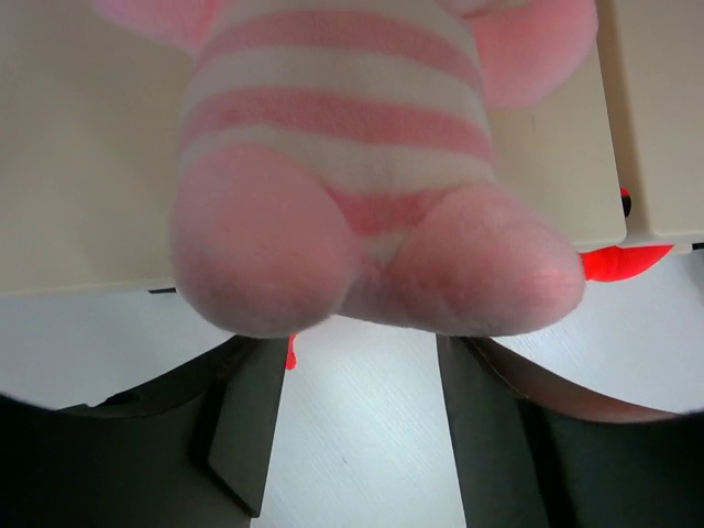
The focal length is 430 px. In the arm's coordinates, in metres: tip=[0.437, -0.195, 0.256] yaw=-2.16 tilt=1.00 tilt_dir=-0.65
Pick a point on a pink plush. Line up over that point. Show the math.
Pink plush: at (341, 193)
Going straight down, the gripper lands at: (360, 319)
Offset right in the image ≈ -0.010 m
Offset up in the image ≈ 0.027 m
Image right, in the arm's axes = (cos(yaw), sin(yaw)) = (cos(-2.16), sin(-2.16)) = (-0.556, -0.831)
Image up, in the arm's axes = (-sin(yaw), cos(yaw)) = (0.831, -0.556)
Move = offset right × image right + offset up × image up = -0.010 × (-0.556, -0.831) + 0.027 × (0.831, -0.556) = (0.028, -0.007) m
Target = tip + move = (0.437, -0.195) + (0.028, -0.007) = (0.465, -0.202) m
Length of the move = √(0.028² + (-0.007)²) = 0.029 m
Lined up before moving (within 0.02 m)? 0.029 ≥ 0.02, so no
